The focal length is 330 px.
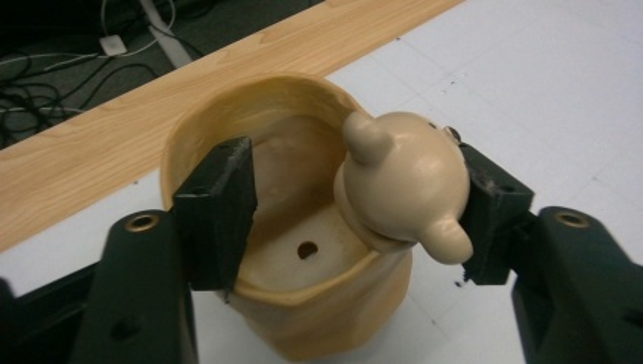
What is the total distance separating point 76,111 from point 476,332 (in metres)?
1.399

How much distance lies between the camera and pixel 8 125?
1126 mm

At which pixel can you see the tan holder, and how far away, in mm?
[304,304], 69 mm

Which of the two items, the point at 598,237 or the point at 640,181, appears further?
the point at 640,181

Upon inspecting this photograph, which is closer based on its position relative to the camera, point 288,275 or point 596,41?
point 288,275

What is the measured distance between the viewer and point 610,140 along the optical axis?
0.609ft

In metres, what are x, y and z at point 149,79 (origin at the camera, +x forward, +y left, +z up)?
(1.193, 0.628, 0.375)

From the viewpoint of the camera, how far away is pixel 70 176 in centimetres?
21.1

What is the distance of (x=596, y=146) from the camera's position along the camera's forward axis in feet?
0.604

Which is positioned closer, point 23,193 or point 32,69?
point 23,193

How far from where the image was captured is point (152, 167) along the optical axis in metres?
0.212

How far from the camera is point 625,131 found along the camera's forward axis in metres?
0.188

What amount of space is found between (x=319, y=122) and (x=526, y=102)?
0.504 ft

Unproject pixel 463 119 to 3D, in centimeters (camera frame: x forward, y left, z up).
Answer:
(19.8, -8.6, 3.8)

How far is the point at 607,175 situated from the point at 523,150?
42mm

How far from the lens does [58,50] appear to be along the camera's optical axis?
4.218ft

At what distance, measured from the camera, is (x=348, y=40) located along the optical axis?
26.5 centimetres

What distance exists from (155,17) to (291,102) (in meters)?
1.445
